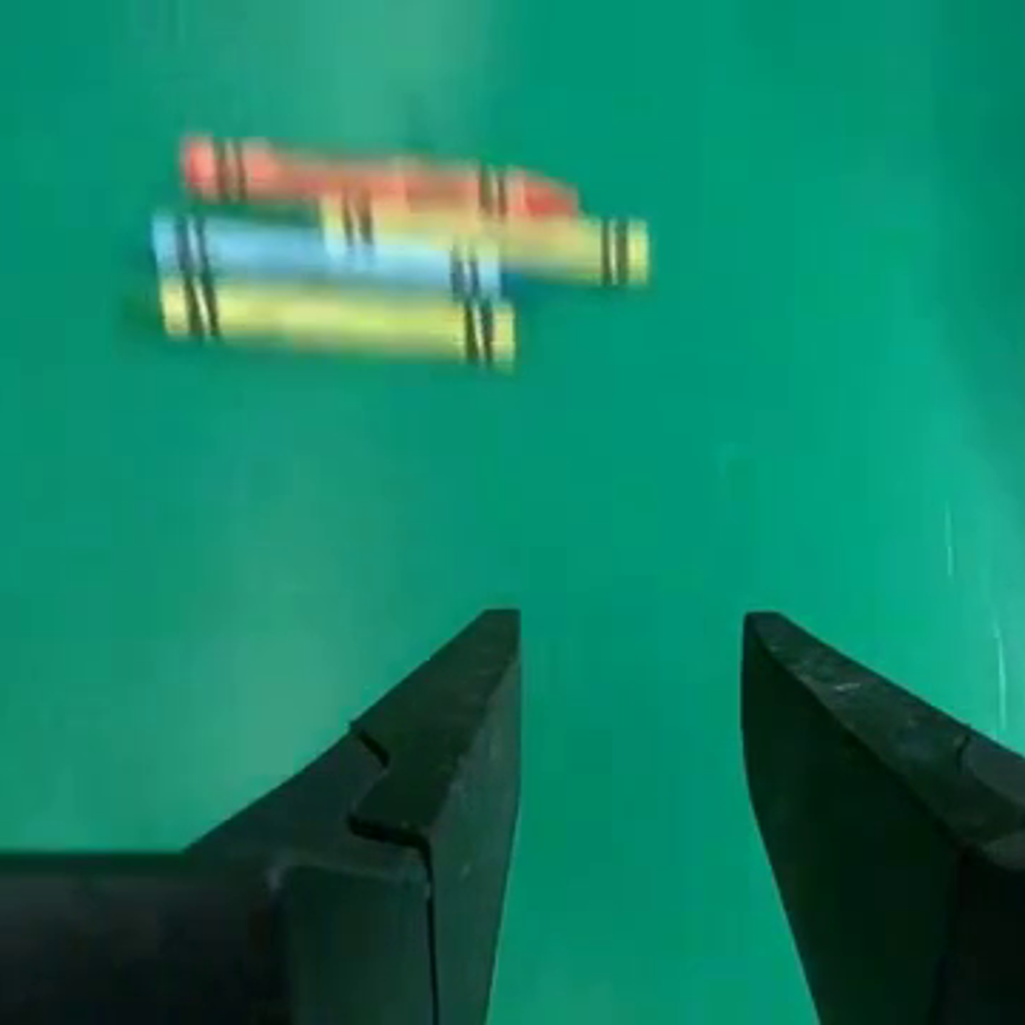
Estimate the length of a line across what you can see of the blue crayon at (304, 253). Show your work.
Actual span ≈ 7.6 cm
Edges: (156, 242), (499, 269)
Span in the image = √((499 - 156)² + (269 - 242)²) = 344 px
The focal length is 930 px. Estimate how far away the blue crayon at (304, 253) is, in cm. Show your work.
Distance = focal length × actual span / span in the image = 930 × 7.6 / 344 = 20.5 cm
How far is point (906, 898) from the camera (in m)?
0.07
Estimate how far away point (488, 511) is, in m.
0.20
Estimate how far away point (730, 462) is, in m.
0.22
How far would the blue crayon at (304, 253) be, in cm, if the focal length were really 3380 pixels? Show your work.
Distance = focal length × actual span / span in the image = 3380 × 7.6 / 344 = 74.7 cm
